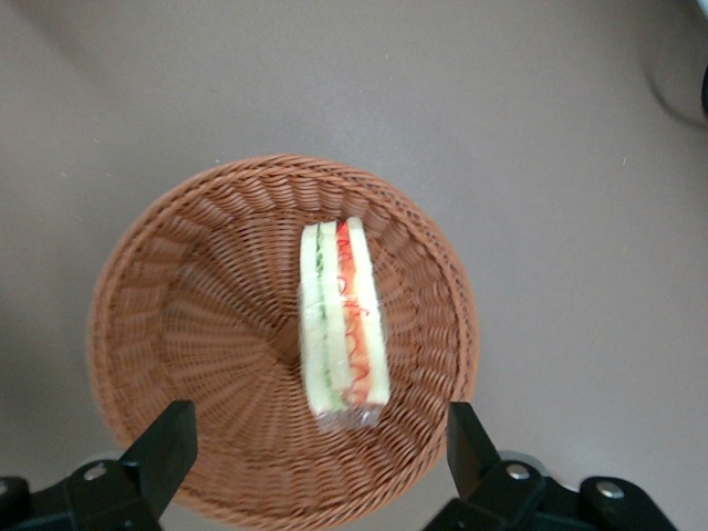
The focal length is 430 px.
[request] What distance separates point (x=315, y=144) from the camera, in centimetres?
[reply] 36.2 cm, roughly.
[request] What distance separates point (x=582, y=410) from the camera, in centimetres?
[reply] 40.6 cm, roughly.
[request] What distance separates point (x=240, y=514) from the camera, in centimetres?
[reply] 33.4 cm, roughly.
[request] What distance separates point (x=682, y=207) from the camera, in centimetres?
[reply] 39.5 cm, roughly.
